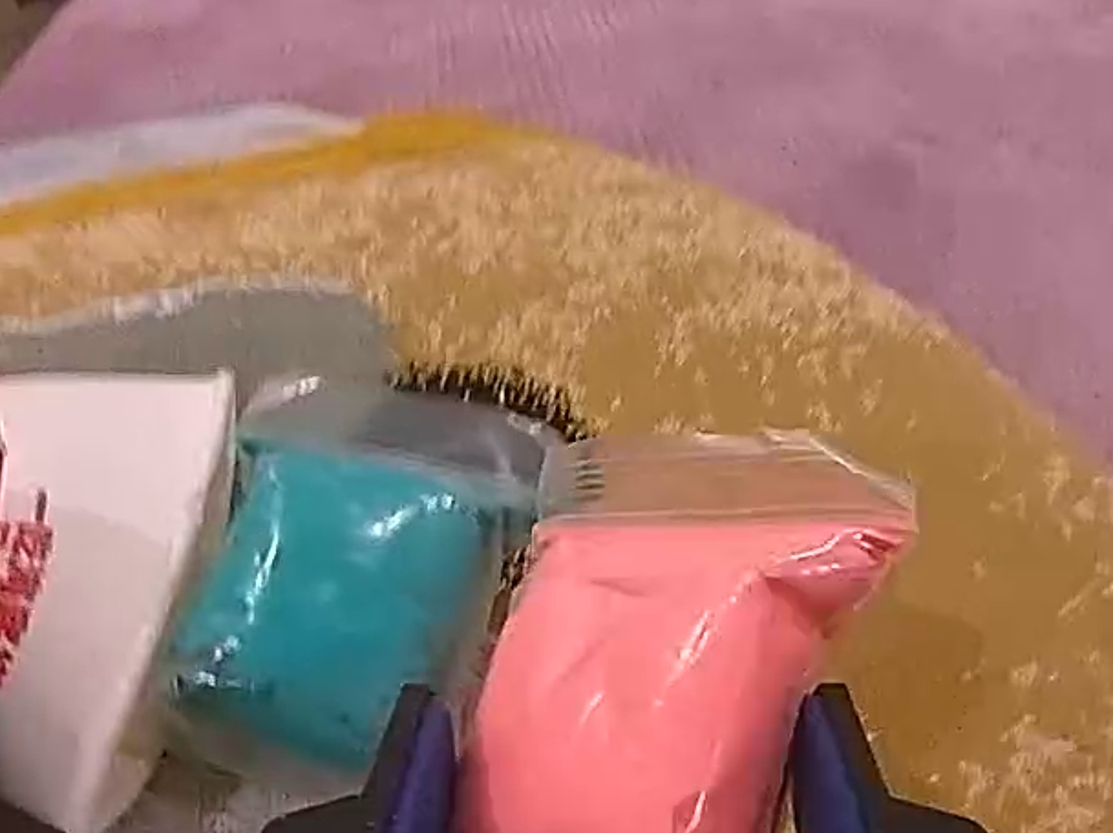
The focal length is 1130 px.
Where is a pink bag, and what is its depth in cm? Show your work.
Location: (689, 579)
Opposite edges: (499, 643), (789, 736)
Apparent size = sqrt((789 - 499)^2 + (736 - 643)^2) = 305 px
Actual size: about 3.2 cm
Depth = focal length * actual size / apparent size = 1130 * 3.2 / 305 = 11.9 cm
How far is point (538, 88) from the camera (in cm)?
79.8
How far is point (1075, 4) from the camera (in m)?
1.012
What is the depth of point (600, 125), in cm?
74.6
